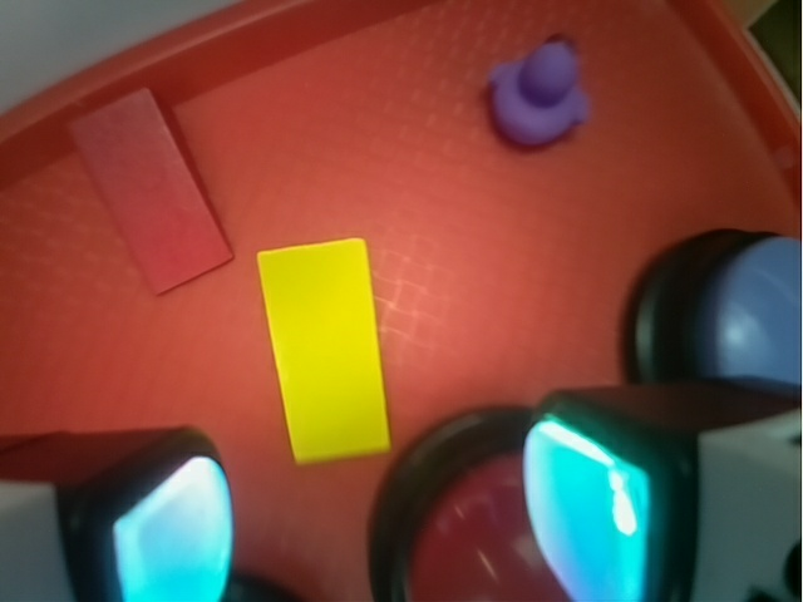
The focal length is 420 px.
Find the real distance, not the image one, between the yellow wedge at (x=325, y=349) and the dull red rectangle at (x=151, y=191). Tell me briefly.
Straight line: 7.9 centimetres.

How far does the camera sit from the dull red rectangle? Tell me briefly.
It's about 13.3 centimetres away.

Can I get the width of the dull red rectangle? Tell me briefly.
That'd be about 2.9 centimetres.

